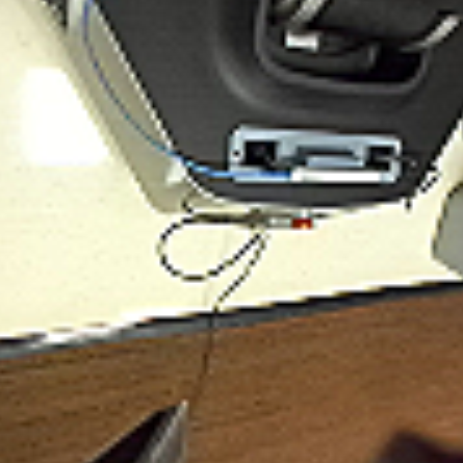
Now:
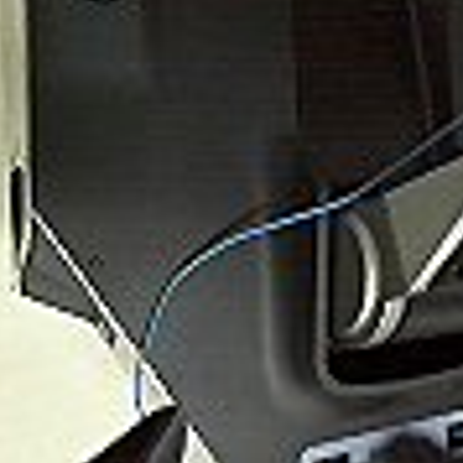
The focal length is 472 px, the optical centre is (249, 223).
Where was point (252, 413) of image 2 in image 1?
[192, 77]
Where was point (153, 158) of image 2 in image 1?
out of view
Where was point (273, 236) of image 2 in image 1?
out of view
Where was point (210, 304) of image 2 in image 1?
out of view
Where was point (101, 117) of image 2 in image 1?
out of view
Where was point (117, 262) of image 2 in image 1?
out of view
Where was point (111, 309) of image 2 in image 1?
out of view
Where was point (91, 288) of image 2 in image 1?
out of view
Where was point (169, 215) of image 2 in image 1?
out of view
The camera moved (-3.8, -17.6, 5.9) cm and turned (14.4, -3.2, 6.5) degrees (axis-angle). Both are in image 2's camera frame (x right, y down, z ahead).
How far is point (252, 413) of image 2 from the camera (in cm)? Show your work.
Match in image 1: (192, 77)
Lens distortion: small
Corrected for the turn = (192, 77) rotated by (-14.4, 3.2, -6.5) degrees = (212, 206)
Shift in y = 206 − 413 = -207 px
Pixels from centre = 206 − 223 = -17 px
Depth = (focal length × move down − pixels from centre × move ahead) / shift = (472 × (-17.6) − (-17) × 5.9) / (-207) = (-8307.2 − (-100.3)) / (-207) = -8206.9 / (-207) = 39.6 cm
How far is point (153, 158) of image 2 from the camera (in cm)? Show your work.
Match in image 1: out of view, so can't triangulate
Depth by eye ≈ 38.3 cm
